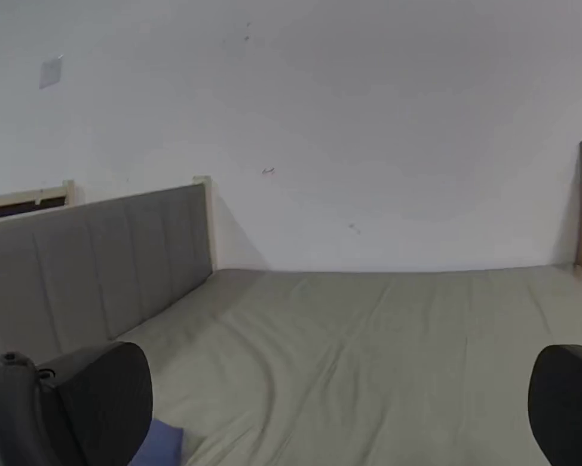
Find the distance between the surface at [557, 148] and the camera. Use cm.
99.9 centimetres
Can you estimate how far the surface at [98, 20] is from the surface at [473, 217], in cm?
206.5 centimetres
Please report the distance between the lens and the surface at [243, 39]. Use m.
1.235 metres
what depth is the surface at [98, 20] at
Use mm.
1407 millimetres
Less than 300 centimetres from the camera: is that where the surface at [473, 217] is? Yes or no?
yes
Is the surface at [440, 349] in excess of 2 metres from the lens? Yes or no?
no
